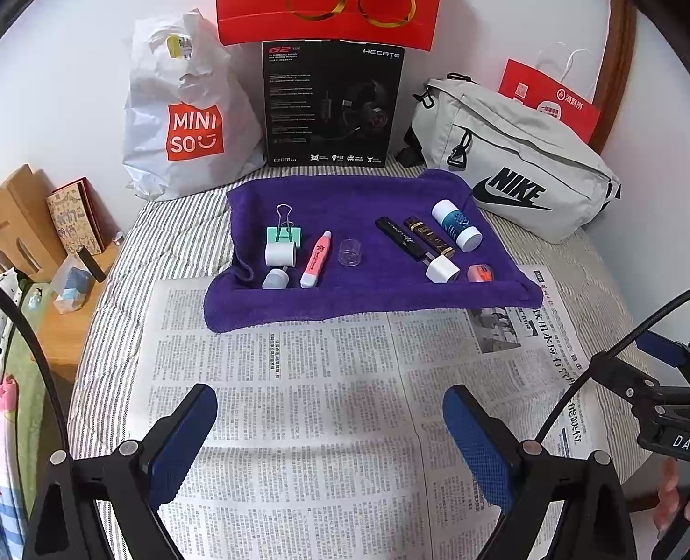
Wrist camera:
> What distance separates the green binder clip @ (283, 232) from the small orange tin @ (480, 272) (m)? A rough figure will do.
0.24 m
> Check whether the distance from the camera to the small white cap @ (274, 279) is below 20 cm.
Nope
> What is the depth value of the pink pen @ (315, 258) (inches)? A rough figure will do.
13 in
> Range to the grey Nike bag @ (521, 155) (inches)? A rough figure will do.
14 in
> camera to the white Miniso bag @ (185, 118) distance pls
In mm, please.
304 mm
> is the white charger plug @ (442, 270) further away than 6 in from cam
Yep
